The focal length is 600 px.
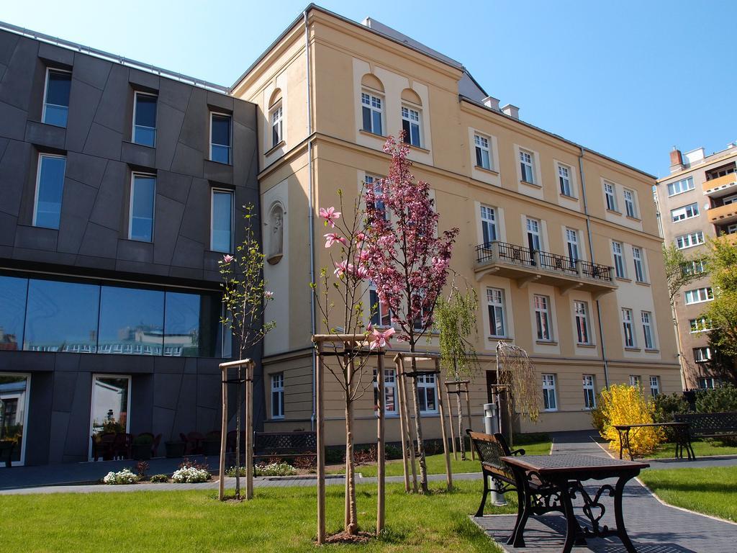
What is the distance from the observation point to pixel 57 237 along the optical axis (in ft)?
62.8

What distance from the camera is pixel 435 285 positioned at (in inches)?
453

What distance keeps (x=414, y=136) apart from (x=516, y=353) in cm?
1015

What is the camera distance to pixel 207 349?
2198 centimetres

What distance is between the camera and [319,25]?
22438 millimetres

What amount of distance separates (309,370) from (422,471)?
36.1 ft

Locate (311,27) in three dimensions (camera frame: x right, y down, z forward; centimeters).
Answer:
(-215, -939, 2252)

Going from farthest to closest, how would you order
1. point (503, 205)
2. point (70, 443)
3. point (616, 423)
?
point (503, 205)
point (70, 443)
point (616, 423)

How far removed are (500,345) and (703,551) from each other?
14142mm

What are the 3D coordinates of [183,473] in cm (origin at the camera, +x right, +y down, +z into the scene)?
(-384, 408, 1238)

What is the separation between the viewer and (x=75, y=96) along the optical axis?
20.6m

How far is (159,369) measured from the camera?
2034cm

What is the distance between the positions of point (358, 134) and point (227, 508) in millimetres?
16830

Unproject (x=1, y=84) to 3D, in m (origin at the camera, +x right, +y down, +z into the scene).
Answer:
(-11.95, -6.25, 19.48)

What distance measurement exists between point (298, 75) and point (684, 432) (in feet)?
57.7

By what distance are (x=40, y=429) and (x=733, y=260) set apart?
38704mm

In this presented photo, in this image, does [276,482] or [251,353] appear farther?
[251,353]

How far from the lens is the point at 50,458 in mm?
18000

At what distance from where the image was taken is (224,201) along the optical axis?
77.5 ft

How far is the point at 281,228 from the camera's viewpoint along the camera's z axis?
23.0 metres

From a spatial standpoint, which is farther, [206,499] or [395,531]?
[206,499]

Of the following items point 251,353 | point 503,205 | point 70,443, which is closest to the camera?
point 70,443
